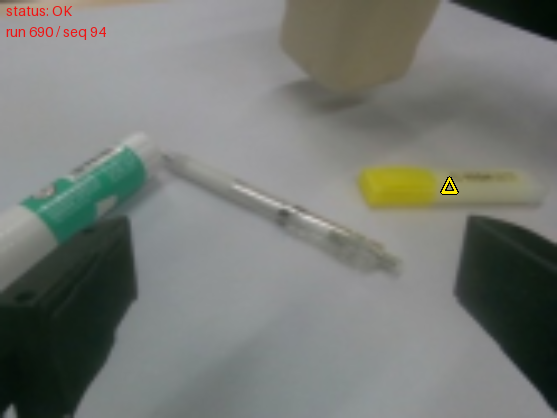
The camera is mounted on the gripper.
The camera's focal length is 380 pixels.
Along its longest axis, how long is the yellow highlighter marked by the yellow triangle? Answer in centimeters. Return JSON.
{"result_cm": 11.8}

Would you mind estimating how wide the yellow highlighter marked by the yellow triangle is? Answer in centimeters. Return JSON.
{"result_cm": 2.2}

